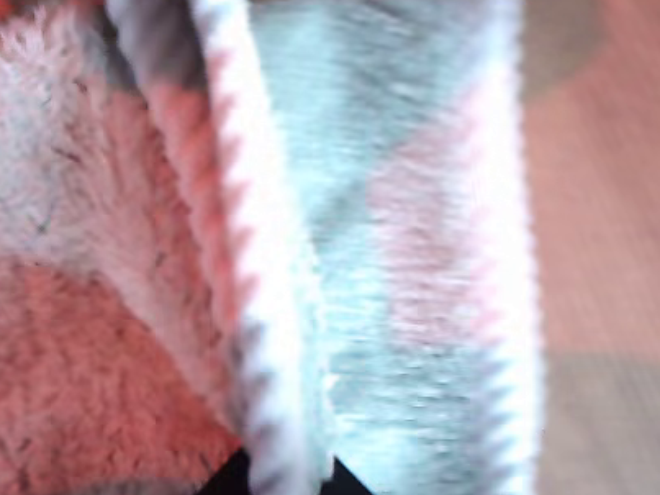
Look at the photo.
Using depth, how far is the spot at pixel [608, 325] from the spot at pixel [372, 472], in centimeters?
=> 6.7 cm
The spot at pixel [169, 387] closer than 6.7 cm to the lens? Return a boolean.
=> false
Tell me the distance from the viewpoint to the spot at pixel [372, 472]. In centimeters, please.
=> 16.8 cm
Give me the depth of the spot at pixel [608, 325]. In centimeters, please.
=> 18.2 cm
